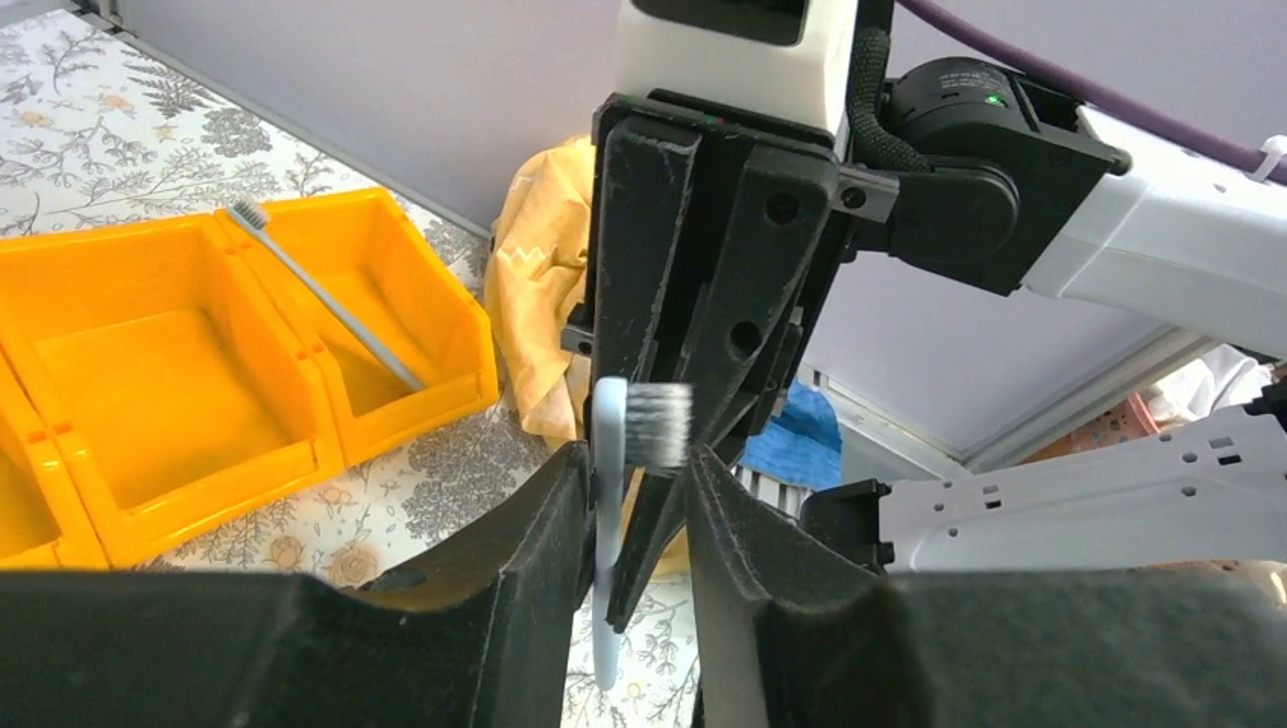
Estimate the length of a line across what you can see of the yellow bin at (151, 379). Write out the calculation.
True span ≈ 18.0 cm
Edge pixels: (94, 231), (238, 513)
Apparent span = sqrt((238 - 94)^2 + (513 - 231)^2) = 317 px
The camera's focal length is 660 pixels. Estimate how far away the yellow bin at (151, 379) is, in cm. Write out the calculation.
Depth = focal length * true span / apparent span = 660 * 18.0 / 317 = 37.5 cm
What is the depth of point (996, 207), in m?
0.208
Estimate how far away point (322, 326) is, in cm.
47.9
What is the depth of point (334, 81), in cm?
62.2
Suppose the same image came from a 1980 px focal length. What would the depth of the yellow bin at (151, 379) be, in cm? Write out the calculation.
Depth = focal length * true span / apparent span = 1980 * 18.0 / 317 = 112.4 cm
